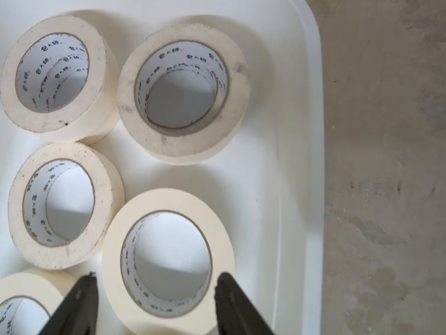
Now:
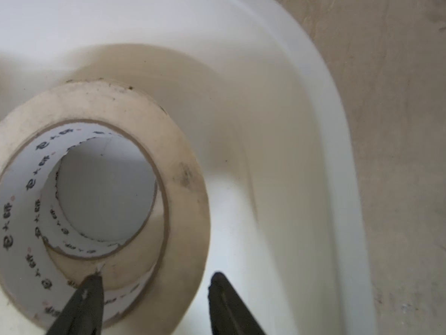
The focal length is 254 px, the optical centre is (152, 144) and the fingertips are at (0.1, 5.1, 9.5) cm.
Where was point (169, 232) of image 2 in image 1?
[229, 92]
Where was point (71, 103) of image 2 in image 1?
[182, 32]
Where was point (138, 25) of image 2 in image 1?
[217, 2]
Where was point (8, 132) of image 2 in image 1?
[148, 44]
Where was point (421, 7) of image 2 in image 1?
[396, 13]
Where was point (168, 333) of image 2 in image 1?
[223, 136]
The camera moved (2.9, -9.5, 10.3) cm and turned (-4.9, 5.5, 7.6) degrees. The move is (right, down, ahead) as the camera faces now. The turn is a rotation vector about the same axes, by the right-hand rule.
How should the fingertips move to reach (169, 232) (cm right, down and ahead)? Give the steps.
Same point in image 1: (229, 92)
Lens distortion: small, but non-square pixels can throw off triangulation
Depth ~ 10.0 cm
Right of the camera ~ 0.7 cm
Down from the camera ~ 3.2 cm
Offset = (right, down, depth) - fingertips = (0.7, 3.2, 10.0) - (0.1, 5.1, 9.5) = (0.6, -1.9, 0.5) cm
Between the fingers? maybe
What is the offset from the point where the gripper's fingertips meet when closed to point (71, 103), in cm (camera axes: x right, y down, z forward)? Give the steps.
Same point in image 1: (182, 32)
Lens distortion: small, but non-square pixels can throw off triangulation
Depth ~ 11.4 cm
Right of the camera ~ -3.7 cm
Down from the camera ~ -1.7 cm
Offset = (right, down, depth) - fingertips = (-3.7, -1.7, 11.4) - (0.1, 5.1, 9.5) = (-3.8, -6.8, 1.9) cm
Between the fingers? no
